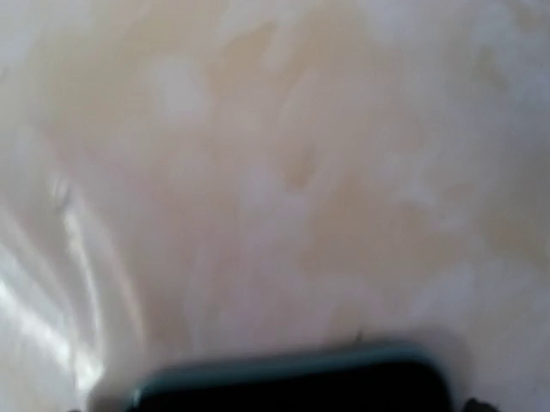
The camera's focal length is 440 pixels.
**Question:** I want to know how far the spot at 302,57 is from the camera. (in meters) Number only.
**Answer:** 0.095

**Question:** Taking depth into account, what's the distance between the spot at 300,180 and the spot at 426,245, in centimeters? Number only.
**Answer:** 3.2

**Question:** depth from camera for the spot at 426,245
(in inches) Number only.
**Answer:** 3.7

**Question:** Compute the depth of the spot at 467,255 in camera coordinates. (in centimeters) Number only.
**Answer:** 9.4

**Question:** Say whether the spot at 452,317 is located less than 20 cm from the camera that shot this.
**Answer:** Yes.

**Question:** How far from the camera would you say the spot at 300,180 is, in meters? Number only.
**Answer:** 0.095

